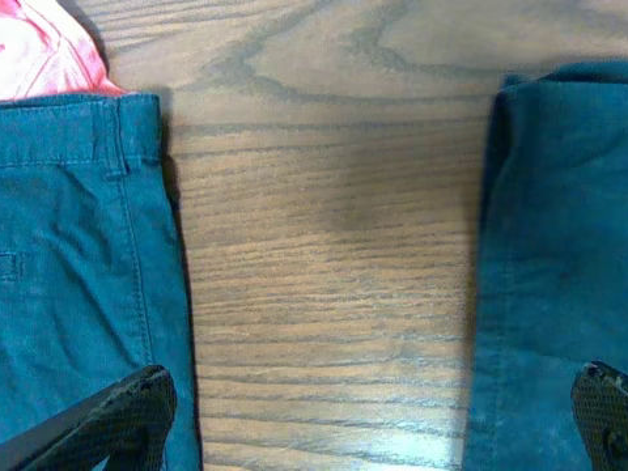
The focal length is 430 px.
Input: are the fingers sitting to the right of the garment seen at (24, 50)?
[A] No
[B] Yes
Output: [B]
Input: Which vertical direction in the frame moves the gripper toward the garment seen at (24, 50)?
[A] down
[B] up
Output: [B]
